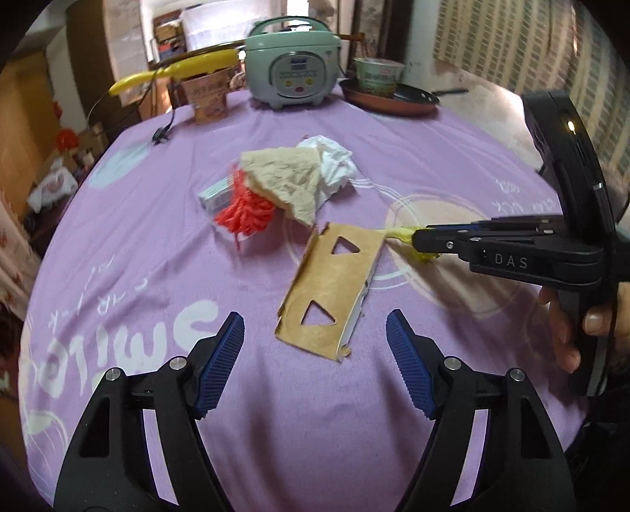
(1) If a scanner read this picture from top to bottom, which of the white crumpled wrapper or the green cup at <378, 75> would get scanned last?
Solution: the white crumpled wrapper
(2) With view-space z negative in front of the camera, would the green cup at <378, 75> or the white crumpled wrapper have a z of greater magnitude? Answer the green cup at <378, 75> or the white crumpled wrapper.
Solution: the green cup
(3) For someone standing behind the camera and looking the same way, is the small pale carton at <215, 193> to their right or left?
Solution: left
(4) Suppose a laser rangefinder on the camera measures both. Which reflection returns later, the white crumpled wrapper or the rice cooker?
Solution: the rice cooker
